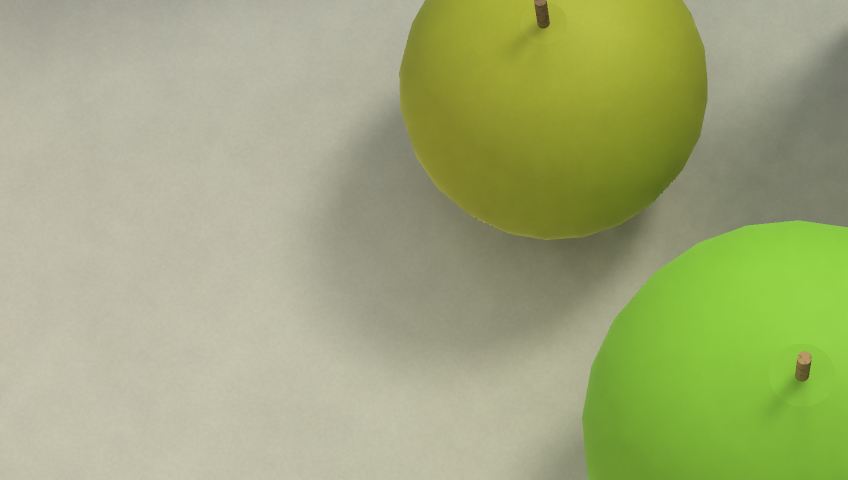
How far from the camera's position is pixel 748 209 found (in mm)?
486

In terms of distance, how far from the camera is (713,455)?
0.394 meters

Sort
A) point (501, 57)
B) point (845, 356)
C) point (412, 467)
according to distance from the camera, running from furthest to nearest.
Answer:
point (412, 467)
point (501, 57)
point (845, 356)

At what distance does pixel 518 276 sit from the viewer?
1.597 feet

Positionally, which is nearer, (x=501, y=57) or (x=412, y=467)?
(x=501, y=57)

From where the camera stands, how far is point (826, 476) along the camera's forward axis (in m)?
0.389

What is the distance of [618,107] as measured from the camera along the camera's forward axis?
43.9 centimetres

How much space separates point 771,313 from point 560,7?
0.082 meters

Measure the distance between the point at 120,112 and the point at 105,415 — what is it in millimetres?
74

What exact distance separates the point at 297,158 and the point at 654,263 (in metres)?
0.086

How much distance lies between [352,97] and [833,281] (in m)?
0.145

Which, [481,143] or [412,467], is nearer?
[481,143]

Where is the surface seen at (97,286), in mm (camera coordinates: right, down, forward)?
(-74, 11, 498)

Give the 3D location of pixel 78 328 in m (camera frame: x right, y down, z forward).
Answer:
(-0.078, 0.020, 0.495)

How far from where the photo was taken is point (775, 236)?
416mm

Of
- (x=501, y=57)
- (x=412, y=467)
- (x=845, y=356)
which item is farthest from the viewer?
(x=412, y=467)

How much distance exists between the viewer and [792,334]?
396mm

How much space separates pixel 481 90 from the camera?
441 mm

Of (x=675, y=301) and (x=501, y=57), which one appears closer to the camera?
(x=675, y=301)

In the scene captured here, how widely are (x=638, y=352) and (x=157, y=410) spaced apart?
12.6 cm

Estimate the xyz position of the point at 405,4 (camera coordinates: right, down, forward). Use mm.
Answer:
(-4, -55, 514)

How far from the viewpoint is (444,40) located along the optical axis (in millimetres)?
448

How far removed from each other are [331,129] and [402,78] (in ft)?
0.149
